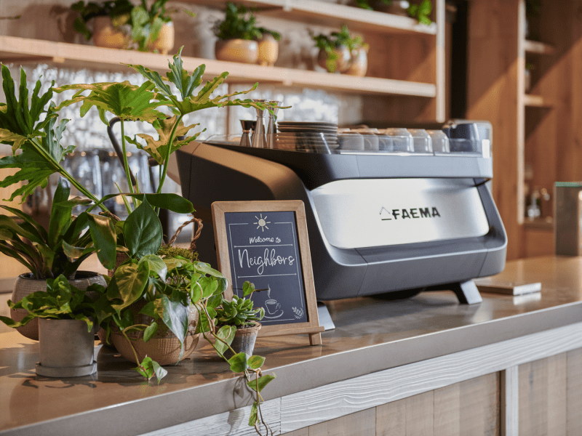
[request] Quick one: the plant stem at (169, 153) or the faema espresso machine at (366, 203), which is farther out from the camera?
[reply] I'd go with the faema espresso machine.
